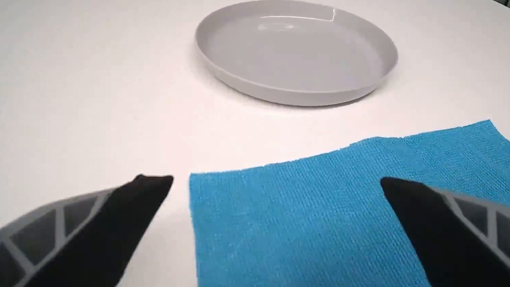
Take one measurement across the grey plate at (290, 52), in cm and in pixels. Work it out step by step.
Actual size ~ 17.8 cm
Opposite edges: (195, 35), (391, 70)
Size in pixels = sqrt((391 - 195)**2 + (70 - 35)**2) = 199 px
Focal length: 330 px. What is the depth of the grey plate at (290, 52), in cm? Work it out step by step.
Distance from the camera = focal length * actual size / size in pixels = 330 * 17.8 / 199 = 29.5 cm
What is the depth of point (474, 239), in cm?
6.8
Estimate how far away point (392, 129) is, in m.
0.238
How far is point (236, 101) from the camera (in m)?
0.249
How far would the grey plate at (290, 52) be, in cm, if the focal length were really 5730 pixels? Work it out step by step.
Distance from the camera = focal length * actual size / size in pixels = 5730 * 17.8 / 199 = 512.5 cm
